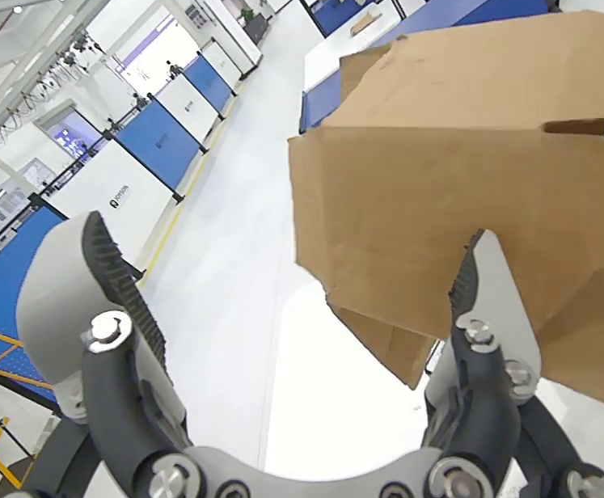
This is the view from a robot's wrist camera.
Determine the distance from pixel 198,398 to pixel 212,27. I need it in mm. I get 6304 mm.
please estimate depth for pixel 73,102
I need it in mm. The depth is 6152 mm.
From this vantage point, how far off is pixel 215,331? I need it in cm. The depth is 224.0 cm.
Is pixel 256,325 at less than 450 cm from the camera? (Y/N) Y
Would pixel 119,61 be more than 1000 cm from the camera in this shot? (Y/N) N
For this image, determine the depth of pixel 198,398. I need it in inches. That's 75.7 in.
